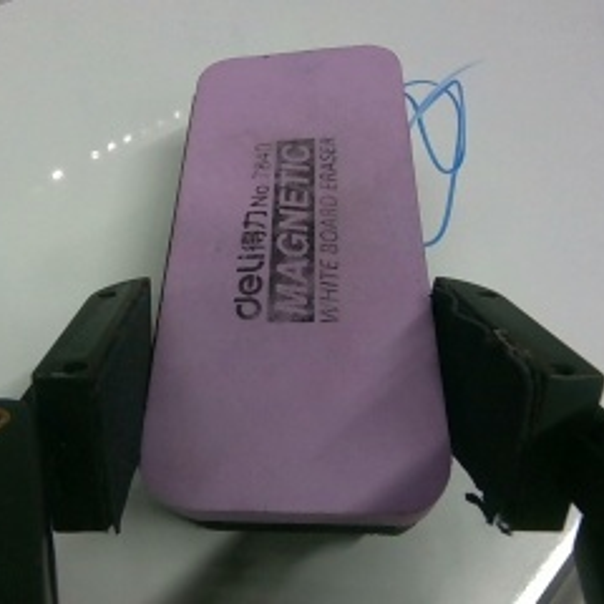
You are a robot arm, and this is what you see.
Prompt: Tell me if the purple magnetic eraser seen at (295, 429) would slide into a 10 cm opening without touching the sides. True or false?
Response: True

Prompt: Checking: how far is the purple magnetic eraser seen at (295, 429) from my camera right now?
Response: 8.6 cm

